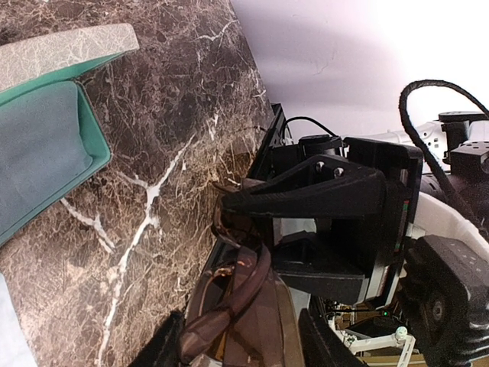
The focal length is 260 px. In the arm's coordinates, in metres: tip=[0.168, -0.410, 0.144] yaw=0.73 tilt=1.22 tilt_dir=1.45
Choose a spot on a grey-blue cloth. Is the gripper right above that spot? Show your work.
Grey-blue cloth: pixel (43, 154)
Where the gripper would land: (244, 323)
Error right in the image ~ -0.037 m
Error up in the image ~ 0.084 m
Image right, in the arm's axes = (cos(yaw), sin(yaw)) = (cos(0.73), sin(0.73)) = (0.745, 0.667)
Image up, in the arm's axes = (-sin(yaw), cos(yaw)) = (-0.667, 0.745)
Move = error right * image right + error up * image up = -0.037 * (0.745, 0.667) + 0.084 * (-0.667, 0.745) = (-0.084, 0.038) m
Target = tip + move = (0.168, -0.410) + (-0.084, 0.038) = (0.084, -0.372) m
Length of the move = sqrt((-0.084)**2 + 0.038**2) = 0.092 m
Lined up (within 0.02 m)? 0.092 >= 0.02, so no
